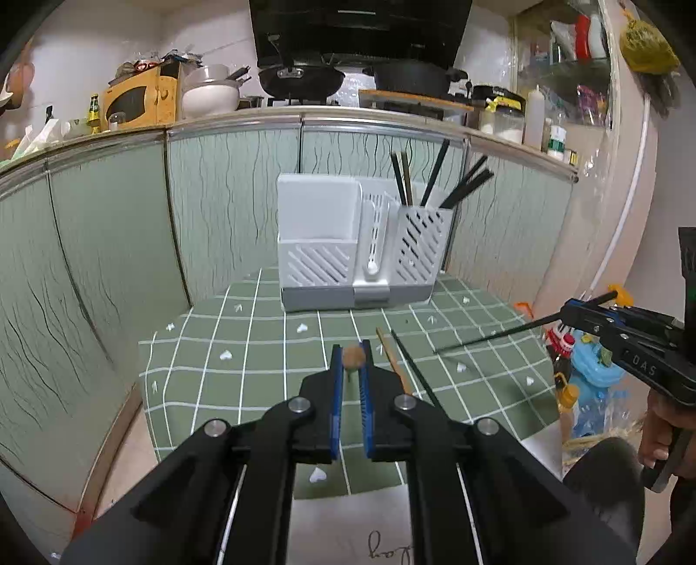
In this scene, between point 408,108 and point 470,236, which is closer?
point 470,236

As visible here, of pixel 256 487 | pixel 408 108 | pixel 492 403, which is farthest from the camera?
pixel 408 108

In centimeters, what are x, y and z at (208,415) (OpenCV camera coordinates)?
(-14.3, 13.0, 22.4)

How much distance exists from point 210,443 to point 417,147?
74.1 centimetres

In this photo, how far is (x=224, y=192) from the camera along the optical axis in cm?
70.1

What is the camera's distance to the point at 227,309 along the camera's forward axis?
37.3 centimetres

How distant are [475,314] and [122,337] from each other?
0.863 meters

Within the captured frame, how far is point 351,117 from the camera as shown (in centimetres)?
59.5

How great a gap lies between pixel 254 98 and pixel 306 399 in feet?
3.945

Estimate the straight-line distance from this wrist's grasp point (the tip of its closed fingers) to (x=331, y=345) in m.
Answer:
0.208

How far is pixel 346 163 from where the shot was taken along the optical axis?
0.661 metres

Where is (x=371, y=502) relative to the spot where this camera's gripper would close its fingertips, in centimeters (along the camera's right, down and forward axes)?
(2.0, 14.6, 4.2)

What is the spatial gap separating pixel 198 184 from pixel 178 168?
0.320ft

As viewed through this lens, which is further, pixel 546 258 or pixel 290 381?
pixel 546 258

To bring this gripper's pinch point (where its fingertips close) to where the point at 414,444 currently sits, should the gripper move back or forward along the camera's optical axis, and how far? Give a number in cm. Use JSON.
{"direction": "back", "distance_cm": 7.2}

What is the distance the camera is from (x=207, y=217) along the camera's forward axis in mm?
740

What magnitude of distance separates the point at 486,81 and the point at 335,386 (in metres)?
1.489

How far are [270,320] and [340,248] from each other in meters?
0.141

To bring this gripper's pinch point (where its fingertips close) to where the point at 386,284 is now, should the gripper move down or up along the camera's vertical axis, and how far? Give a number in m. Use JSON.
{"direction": "up", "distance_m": 0.041}

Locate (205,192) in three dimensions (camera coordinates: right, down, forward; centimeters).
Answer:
(-43.5, -29.3, 69.8)

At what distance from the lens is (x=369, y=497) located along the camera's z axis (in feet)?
0.580

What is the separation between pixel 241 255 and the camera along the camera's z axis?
2.654 feet

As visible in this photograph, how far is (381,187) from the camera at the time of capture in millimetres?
391

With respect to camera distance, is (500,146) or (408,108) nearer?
(500,146)

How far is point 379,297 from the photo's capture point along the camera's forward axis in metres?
0.394

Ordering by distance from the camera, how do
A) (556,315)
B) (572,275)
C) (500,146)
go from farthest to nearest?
(572,275) > (500,146) > (556,315)

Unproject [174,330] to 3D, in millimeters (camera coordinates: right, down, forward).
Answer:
(-242, 58, 313)
